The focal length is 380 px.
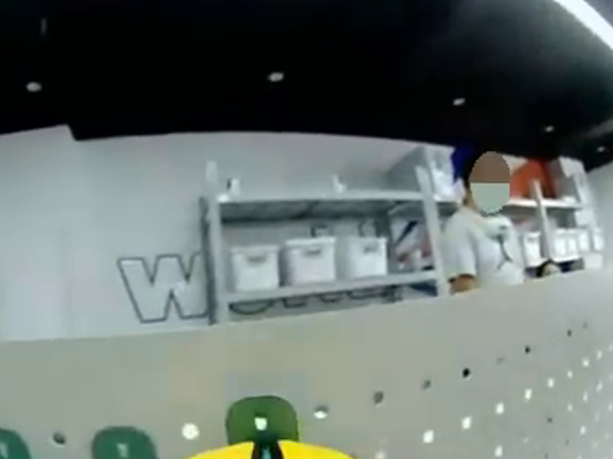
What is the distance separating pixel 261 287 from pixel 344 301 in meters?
0.770

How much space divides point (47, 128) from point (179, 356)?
2.977 metres

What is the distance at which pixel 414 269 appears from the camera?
110.74 inches

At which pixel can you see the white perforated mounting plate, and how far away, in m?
[469,401], 0.161 m

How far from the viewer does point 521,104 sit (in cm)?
300.9

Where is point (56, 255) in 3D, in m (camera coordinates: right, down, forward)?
(-1.645, 0.139, 2.105)

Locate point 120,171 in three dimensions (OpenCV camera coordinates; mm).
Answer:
(-1352, -453, 2526)

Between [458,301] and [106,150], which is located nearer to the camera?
[458,301]

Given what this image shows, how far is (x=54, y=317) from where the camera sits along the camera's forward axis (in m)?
1.983

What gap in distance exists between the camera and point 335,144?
3174mm

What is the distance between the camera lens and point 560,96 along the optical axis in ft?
9.585

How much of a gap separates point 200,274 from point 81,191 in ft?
3.567

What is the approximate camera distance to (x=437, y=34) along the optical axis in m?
2.189

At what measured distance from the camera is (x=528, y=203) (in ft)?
10.352

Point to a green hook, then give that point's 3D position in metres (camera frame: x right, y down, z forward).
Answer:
(262, 420), at (-0.013, 0.063, 0.113)

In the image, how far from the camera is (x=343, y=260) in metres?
2.267

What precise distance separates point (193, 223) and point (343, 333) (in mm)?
2618

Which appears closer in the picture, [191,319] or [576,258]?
[191,319]

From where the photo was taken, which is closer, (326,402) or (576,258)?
(326,402)
